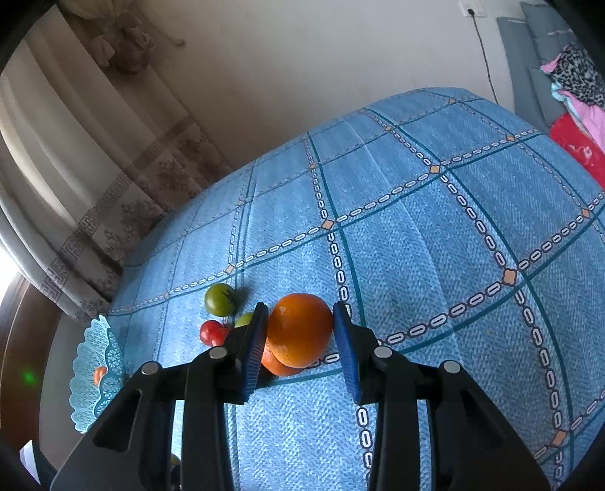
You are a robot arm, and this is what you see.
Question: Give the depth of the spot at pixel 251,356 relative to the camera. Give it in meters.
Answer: About 0.086 m.

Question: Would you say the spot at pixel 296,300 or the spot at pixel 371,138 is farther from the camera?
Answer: The spot at pixel 371,138.

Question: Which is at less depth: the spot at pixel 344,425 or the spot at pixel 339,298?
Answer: The spot at pixel 344,425.

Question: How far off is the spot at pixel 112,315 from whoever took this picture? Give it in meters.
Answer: About 0.343 m.

